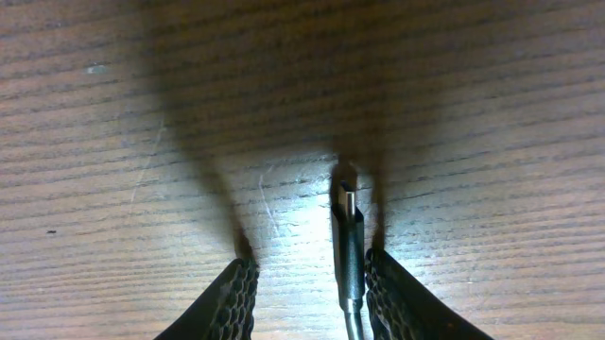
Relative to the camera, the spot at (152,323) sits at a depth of five inches.
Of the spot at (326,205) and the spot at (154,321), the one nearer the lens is the spot at (326,205).
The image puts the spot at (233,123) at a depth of three inches.
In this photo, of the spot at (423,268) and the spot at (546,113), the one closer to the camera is the spot at (546,113).
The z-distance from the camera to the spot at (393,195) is three inches.
